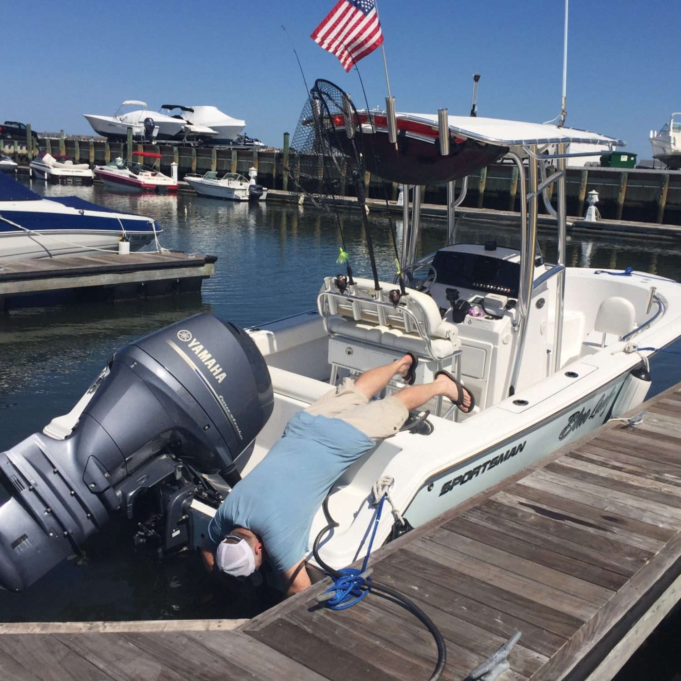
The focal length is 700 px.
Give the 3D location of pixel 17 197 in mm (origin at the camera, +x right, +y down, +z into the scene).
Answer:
(-5448, -2412, 11852)

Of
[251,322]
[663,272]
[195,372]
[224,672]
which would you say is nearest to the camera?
[224,672]

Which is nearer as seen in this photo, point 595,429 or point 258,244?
point 595,429

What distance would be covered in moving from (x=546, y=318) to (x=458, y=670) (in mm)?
3363

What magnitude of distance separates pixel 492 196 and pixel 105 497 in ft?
85.3

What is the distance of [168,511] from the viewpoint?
362cm

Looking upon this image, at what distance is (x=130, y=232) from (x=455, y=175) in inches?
371

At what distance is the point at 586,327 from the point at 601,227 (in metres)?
17.8

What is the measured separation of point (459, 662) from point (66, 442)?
2.08m

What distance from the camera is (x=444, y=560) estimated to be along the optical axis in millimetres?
3217

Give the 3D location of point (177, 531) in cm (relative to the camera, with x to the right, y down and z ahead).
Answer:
(-85, 100, 368)

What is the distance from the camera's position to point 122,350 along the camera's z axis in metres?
3.75

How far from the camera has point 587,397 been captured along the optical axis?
4.90 m

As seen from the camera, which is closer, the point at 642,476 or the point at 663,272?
the point at 642,476

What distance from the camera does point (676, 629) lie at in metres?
4.38

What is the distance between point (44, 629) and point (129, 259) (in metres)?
9.84

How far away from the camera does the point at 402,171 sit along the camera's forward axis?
16.1 feet

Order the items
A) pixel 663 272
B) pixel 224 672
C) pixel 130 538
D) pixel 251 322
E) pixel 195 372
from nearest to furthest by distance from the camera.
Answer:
pixel 224 672, pixel 195 372, pixel 130 538, pixel 251 322, pixel 663 272

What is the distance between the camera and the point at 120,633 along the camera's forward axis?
2.69m

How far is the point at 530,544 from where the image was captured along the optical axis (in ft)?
11.0

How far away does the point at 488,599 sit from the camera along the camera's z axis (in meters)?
2.94

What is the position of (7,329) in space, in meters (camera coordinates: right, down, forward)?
(-4.60, -0.15, 9.73)

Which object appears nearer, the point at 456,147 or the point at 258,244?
the point at 456,147
